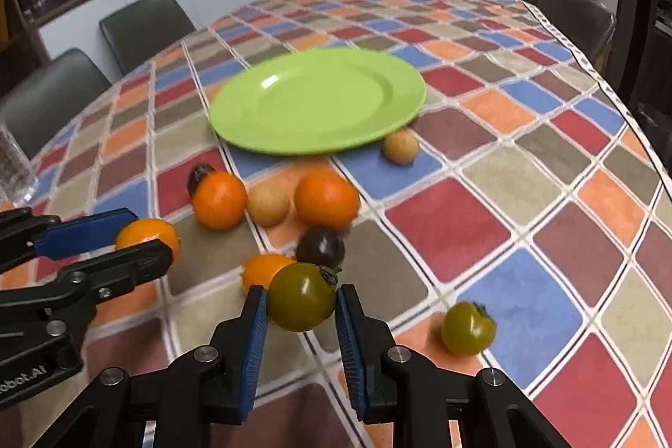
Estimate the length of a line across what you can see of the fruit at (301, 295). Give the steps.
Actual size ≈ 2.7 cm
Opposite edges: (298, 331), (304, 262)
Size in the image = √((304 - 298)² + (331 - 262)²) = 69 px
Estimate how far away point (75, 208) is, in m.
0.279
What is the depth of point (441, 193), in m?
0.213
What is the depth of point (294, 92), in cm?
33.7
